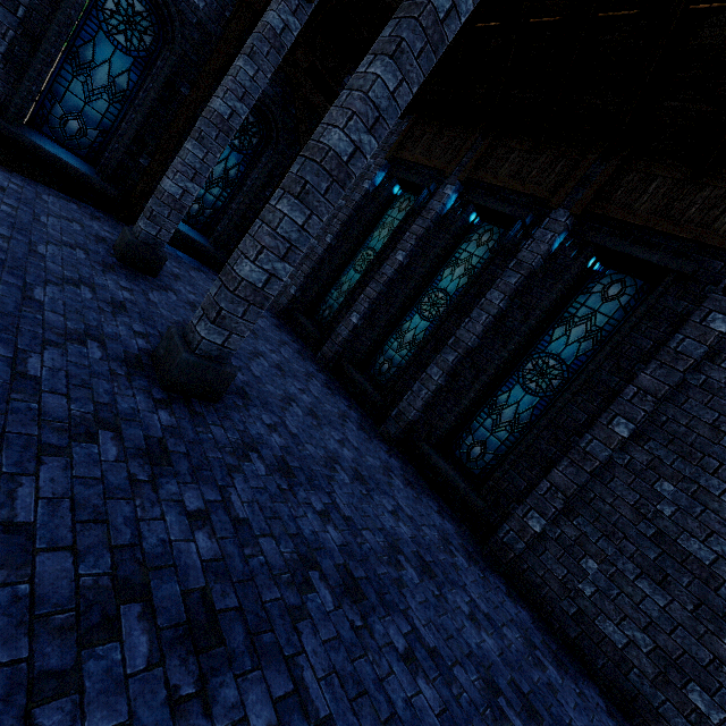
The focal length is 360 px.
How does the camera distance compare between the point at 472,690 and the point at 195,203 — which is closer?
the point at 472,690

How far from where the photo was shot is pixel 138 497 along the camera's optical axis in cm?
269

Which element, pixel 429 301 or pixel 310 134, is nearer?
pixel 429 301

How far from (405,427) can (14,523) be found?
20.9ft

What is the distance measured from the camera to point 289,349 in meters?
9.11

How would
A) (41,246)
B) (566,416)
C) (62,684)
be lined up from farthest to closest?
(566,416)
(41,246)
(62,684)

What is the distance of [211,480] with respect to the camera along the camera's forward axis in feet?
11.0

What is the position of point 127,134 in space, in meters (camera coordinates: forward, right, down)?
(8.40, -5.45, -5.29)

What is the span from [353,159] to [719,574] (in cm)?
657

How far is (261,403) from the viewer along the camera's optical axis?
17.8ft

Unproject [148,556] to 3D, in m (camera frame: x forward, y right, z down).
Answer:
(2.36, -1.40, 1.26)

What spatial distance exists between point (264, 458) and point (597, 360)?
17.9ft

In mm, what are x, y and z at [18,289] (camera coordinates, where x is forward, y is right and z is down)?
(3916, -3714, -789)

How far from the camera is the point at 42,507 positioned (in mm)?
2197

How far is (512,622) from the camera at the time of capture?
4.69 meters

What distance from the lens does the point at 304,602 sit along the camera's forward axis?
9.33ft

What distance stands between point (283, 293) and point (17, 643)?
10877 mm

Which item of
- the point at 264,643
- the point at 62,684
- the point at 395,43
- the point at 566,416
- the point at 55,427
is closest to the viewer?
the point at 62,684

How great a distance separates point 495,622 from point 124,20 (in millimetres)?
13028

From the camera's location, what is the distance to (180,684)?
1.90 m

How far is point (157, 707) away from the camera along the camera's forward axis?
1.76 m

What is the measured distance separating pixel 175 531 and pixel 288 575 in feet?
3.20

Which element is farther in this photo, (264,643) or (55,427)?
(55,427)
